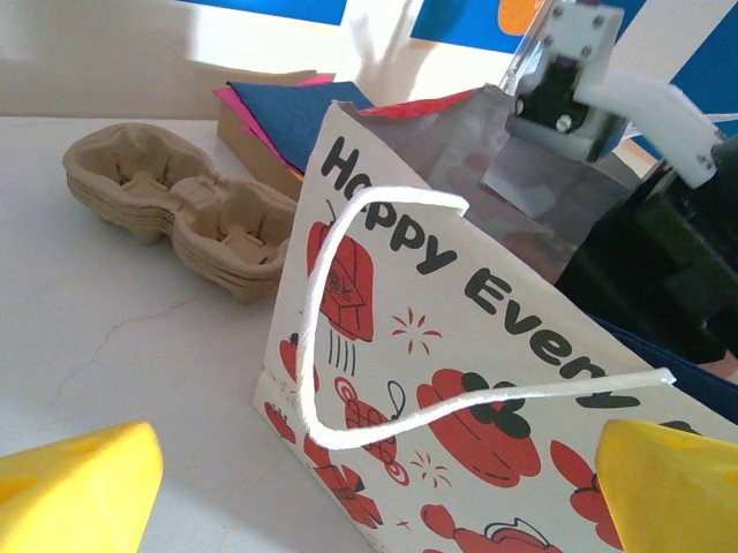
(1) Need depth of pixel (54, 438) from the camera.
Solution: about 29 cm
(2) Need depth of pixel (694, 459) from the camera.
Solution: about 7 cm
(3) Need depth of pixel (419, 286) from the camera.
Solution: about 17 cm
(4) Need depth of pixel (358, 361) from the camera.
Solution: about 22 cm
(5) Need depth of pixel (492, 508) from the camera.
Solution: about 20 cm
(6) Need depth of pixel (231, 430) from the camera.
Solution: about 34 cm
